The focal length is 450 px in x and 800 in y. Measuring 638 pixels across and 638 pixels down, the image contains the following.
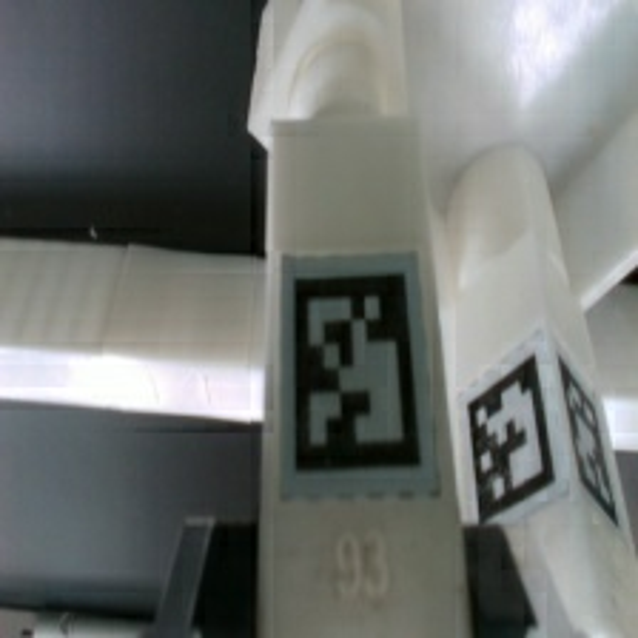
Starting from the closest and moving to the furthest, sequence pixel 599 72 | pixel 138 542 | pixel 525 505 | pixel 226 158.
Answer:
1. pixel 525 505
2. pixel 599 72
3. pixel 226 158
4. pixel 138 542

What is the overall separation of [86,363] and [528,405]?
146mm

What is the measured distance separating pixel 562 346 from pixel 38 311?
0.175 meters

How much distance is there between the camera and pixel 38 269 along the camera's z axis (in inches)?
6.90

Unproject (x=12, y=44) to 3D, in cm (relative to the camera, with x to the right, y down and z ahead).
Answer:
(-9.9, -4.8, 14.2)

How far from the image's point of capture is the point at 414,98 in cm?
14.1

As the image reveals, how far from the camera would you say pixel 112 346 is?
0.163 metres

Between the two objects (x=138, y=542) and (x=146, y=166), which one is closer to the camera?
(x=146, y=166)

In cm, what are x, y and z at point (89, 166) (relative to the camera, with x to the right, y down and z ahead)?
(-8.5, -3.0, 16.4)

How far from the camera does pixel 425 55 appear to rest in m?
0.135

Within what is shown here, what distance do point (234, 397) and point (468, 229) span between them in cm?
9.0

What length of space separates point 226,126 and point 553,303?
10.5 cm

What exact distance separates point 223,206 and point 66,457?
158 millimetres

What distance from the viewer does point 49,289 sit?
0.564ft

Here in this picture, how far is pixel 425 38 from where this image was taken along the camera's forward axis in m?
0.132

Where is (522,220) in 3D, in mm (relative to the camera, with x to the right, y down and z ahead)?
(57, -15, 128)

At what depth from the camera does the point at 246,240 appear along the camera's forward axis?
0.577ft

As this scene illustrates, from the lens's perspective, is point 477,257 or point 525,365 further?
point 477,257

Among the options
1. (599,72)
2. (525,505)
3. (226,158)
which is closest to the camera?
(525,505)

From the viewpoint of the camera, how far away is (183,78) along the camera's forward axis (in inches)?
5.71

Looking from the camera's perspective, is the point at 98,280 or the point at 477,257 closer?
the point at 477,257

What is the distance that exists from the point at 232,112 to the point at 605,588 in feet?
0.413

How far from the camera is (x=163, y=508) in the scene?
28.3 centimetres
